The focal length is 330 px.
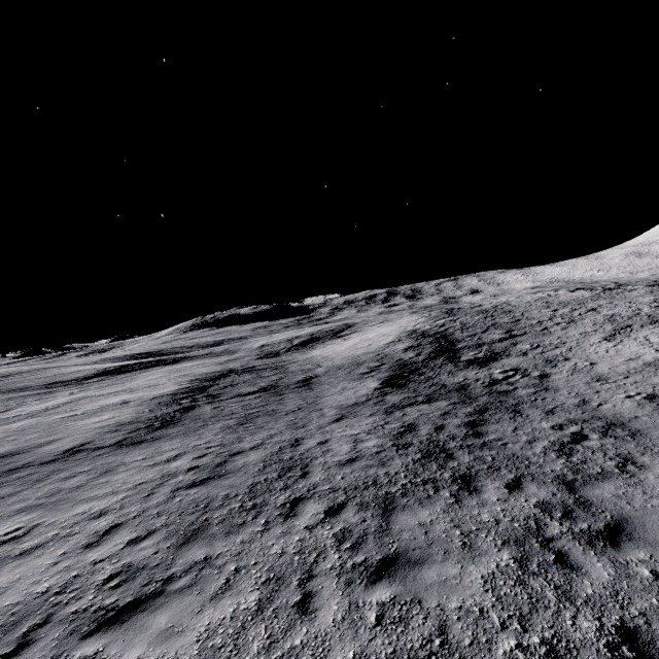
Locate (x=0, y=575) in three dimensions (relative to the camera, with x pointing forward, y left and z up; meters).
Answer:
(6.32, 6.31, -4.71)

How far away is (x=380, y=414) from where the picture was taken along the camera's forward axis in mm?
13867

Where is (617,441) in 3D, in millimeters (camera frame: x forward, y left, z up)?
(9211, -8045, -3123)

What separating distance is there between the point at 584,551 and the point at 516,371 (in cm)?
1381

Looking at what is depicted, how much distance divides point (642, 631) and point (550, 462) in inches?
187

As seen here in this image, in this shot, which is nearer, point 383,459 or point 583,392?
point 383,459

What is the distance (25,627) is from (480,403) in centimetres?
1430

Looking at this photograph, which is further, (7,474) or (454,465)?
(7,474)

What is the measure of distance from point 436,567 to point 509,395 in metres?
11.0

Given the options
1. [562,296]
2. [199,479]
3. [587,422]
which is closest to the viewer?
[199,479]

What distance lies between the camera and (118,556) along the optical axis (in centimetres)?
640

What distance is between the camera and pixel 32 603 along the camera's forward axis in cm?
550

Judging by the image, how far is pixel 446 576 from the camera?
16.9 ft

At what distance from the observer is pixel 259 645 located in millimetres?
4348

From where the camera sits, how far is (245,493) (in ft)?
27.3

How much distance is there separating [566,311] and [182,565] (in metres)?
36.1

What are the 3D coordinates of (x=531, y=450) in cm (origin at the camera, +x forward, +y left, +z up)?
(923, -567, -339)

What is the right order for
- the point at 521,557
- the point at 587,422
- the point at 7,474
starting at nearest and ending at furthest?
the point at 521,557 < the point at 587,422 < the point at 7,474

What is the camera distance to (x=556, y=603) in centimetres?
451

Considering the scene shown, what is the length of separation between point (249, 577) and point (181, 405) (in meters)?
14.6

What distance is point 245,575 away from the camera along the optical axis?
5.61 m

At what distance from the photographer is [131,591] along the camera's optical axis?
217 inches

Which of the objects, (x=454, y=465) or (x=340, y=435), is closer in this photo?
(x=454, y=465)
